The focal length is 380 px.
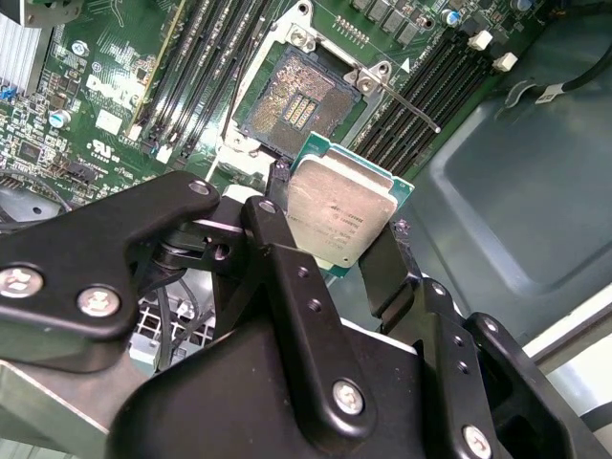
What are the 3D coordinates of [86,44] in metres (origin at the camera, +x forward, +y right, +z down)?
(0.205, -0.119, -0.100)

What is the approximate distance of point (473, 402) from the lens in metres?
0.078

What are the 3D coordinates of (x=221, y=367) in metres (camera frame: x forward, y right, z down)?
(0.064, -0.014, 0.024)

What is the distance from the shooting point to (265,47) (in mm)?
209

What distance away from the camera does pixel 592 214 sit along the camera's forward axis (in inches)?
5.71

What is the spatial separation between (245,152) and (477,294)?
154mm

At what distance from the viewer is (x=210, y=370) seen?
0.063 m

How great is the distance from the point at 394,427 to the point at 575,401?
0.335 meters

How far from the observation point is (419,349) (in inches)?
3.89

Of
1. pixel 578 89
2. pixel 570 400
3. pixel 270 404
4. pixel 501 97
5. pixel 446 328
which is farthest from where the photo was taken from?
pixel 570 400

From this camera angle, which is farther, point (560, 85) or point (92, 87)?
point (92, 87)

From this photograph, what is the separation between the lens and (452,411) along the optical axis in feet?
0.236

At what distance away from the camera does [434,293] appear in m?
0.121

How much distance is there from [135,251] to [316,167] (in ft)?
0.249

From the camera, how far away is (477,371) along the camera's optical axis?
0.088 metres

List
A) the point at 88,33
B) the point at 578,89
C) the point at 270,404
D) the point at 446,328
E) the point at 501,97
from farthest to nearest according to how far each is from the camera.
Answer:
the point at 501,97 → the point at 88,33 → the point at 578,89 → the point at 446,328 → the point at 270,404

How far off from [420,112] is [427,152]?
0.095 feet

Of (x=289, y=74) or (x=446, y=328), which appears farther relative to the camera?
(x=289, y=74)

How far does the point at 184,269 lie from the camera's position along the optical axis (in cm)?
10.5

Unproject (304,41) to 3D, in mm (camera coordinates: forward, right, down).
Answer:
(204, 0, -100)

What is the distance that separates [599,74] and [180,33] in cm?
20.4

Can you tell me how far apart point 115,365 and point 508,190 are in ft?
0.616

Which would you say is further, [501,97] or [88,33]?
[501,97]
